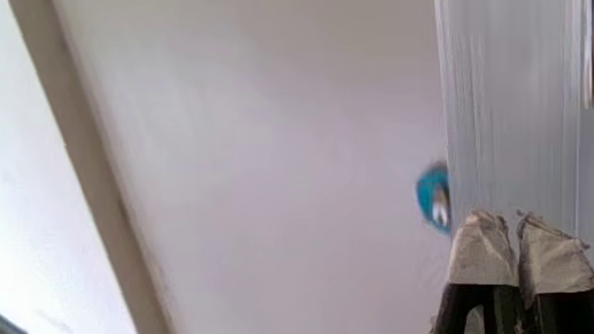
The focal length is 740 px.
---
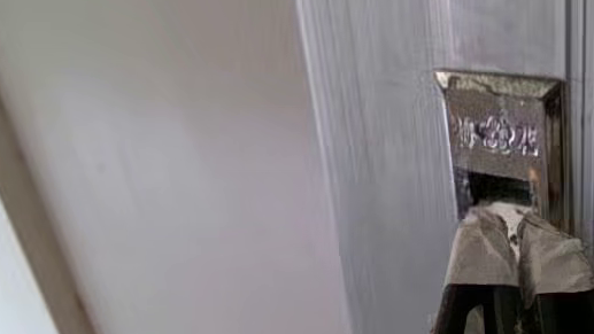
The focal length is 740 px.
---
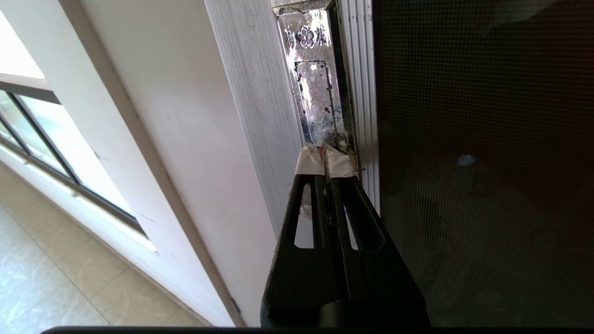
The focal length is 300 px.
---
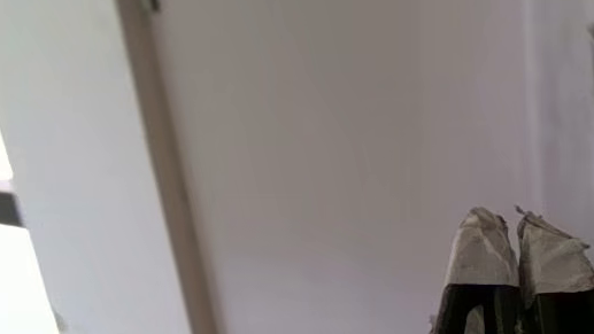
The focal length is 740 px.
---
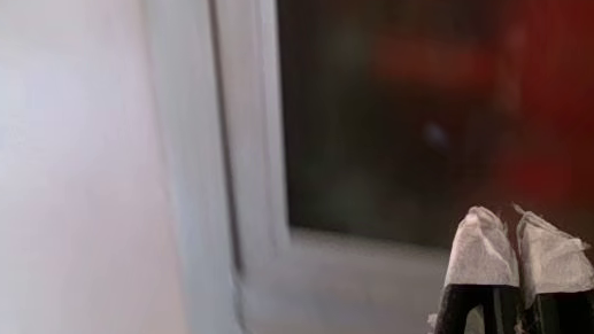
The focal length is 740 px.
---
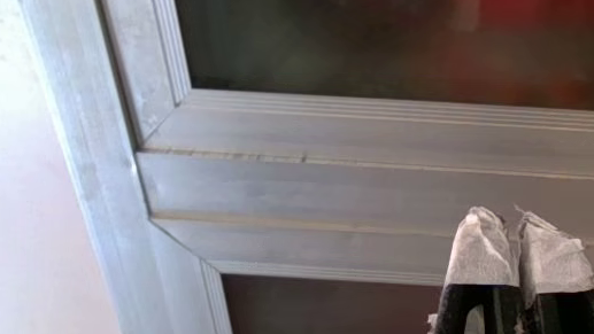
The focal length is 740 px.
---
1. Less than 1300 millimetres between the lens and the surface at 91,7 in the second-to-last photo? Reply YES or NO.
YES
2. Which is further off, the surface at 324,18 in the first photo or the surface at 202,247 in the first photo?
Of the surface at 324,18 in the first photo and the surface at 202,247 in the first photo, the one with the larger depth is the surface at 202,247 in the first photo.
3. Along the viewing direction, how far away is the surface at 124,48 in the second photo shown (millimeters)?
The distance between the camera and the surface at 124,48 in the second photo shown comes out to 577 millimetres.
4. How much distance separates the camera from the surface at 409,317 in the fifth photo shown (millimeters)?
The scene depth at the surface at 409,317 in the fifth photo shown is 467 millimetres.
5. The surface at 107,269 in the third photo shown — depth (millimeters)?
The surface at 107,269 in the third photo shown lies at roughly 2073 millimetres from the camera.
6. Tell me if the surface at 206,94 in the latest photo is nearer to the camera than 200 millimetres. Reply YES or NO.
NO
